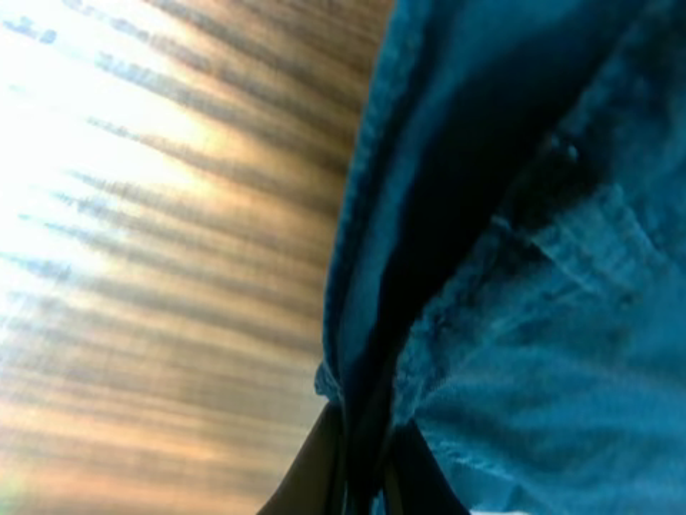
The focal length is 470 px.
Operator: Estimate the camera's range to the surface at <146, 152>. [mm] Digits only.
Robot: 70
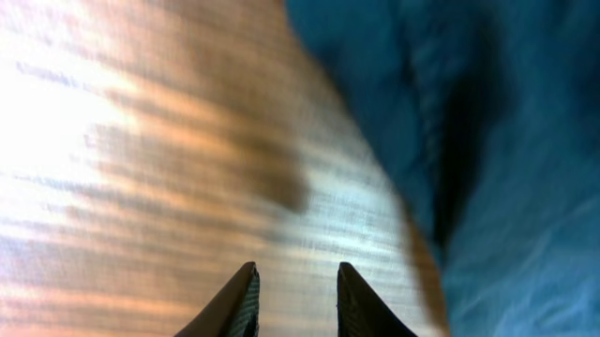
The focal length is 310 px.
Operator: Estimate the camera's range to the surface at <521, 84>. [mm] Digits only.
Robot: 94
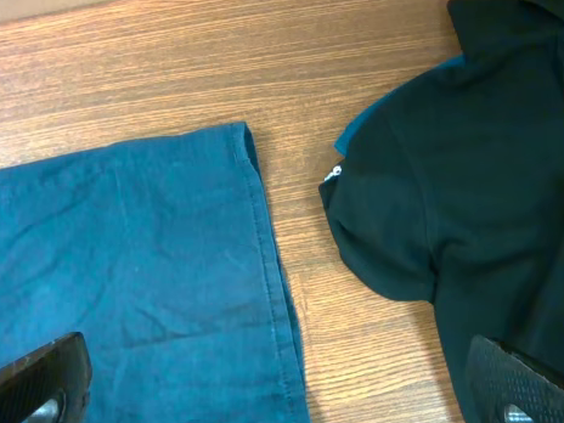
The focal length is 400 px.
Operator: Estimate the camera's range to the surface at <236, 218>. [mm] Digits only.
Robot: 320
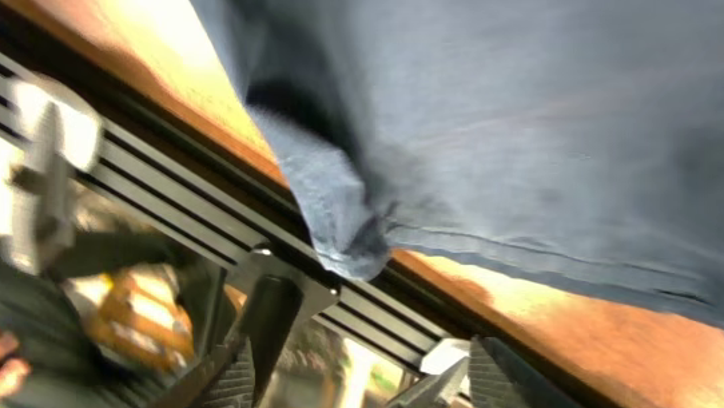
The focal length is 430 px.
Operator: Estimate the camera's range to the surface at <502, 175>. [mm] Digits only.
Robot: 151
